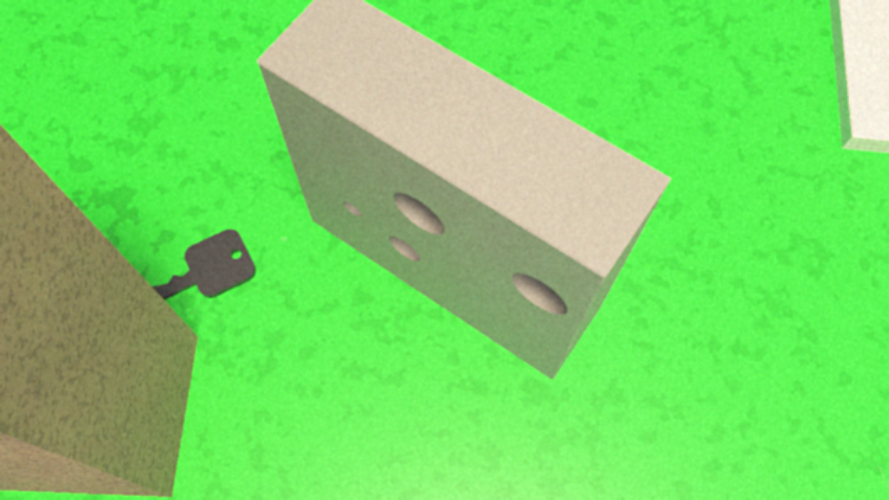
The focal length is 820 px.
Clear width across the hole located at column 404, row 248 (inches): 0.5
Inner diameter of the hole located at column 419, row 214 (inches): 0.7
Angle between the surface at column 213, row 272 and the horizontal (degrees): 0
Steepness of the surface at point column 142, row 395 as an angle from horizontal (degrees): 90
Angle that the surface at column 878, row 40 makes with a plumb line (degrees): 90
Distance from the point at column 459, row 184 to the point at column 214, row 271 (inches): 5.3
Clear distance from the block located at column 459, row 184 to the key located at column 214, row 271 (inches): 1.0
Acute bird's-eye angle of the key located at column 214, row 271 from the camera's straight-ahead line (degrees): 61
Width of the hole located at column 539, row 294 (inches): 0.7
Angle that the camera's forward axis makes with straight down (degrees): 23
